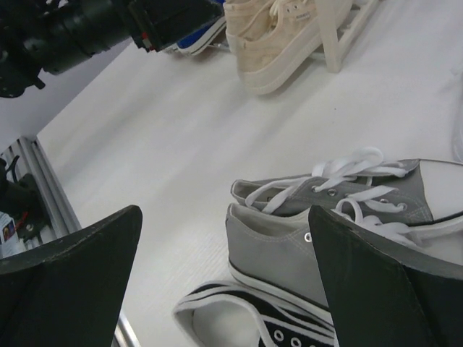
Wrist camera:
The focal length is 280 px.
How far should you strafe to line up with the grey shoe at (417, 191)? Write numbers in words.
Right by eighteen centimetres
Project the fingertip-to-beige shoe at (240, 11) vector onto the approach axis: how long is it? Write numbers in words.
Forty-two centimetres
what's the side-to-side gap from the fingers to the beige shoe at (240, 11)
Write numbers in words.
Right by two centimetres
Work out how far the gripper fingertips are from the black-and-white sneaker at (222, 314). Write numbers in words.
Twenty centimetres
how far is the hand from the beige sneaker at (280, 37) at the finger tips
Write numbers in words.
Thirty-eight centimetres
